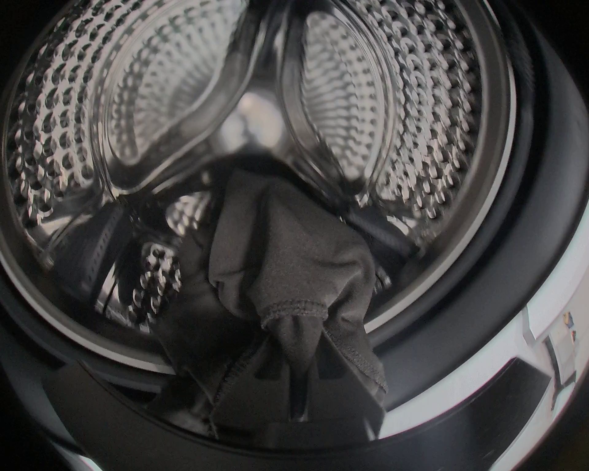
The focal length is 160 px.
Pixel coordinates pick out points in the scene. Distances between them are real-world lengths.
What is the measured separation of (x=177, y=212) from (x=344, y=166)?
0.950ft

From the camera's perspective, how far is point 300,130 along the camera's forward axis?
18.4 centimetres

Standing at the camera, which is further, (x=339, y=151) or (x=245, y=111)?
(x=339, y=151)

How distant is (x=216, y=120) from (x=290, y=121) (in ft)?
0.29

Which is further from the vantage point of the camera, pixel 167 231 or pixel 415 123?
pixel 167 231

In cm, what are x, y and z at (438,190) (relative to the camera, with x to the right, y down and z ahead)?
(19.9, -6.1, 16.9)

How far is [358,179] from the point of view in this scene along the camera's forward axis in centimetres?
28.6

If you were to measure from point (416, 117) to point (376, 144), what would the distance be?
9.1 cm

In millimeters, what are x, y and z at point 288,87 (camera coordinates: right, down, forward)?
(-6, -172, 144)

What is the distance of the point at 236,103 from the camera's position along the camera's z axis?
142 millimetres

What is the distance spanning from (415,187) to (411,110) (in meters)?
0.12

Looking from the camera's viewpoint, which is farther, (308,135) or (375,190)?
(375,190)

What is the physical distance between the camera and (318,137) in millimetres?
200

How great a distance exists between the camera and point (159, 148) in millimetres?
150

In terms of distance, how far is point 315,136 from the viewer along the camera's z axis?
196 mm

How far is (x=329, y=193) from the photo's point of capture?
0.875ft

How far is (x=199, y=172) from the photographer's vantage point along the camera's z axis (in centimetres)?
18.4
